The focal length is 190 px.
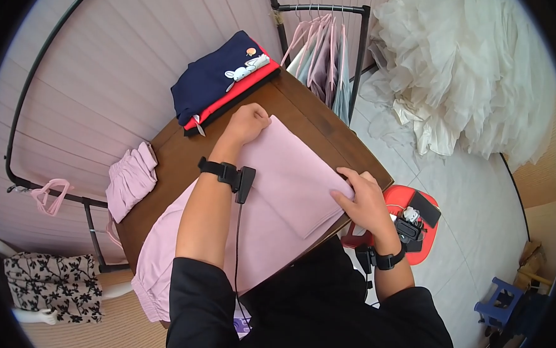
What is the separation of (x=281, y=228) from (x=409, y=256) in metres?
0.564

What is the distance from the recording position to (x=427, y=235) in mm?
548

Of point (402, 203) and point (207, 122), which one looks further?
point (402, 203)

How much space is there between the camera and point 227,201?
0.306 m

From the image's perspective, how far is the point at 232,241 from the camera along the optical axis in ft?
1.281

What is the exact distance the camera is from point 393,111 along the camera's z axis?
1.052 meters

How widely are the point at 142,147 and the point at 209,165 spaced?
36.7cm

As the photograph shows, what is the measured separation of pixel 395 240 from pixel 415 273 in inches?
41.02

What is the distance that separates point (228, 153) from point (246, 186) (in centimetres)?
7.0

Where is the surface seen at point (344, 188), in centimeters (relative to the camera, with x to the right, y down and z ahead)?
(13.1, 2.8, 36.4)

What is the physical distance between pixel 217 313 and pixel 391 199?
2.196ft

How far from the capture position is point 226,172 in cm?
30.9

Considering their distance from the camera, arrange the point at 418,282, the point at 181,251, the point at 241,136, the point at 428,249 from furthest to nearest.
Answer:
the point at 418,282
the point at 428,249
the point at 241,136
the point at 181,251

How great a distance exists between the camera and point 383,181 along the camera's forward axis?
0.373 m

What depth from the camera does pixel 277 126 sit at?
0.426 metres

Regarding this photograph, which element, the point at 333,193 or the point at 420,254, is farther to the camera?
the point at 420,254

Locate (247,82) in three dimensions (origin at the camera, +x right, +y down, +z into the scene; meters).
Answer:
(-0.076, -0.224, 0.436)

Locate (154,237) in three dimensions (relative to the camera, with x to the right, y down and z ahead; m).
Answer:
(-0.336, 0.173, 0.431)

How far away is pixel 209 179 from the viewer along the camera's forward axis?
29.5cm

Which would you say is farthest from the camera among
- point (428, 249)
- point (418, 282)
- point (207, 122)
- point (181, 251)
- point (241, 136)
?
point (418, 282)

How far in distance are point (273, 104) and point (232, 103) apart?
0.106 meters

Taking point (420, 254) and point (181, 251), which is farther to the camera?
point (420, 254)

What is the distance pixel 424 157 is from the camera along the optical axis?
0.973 meters
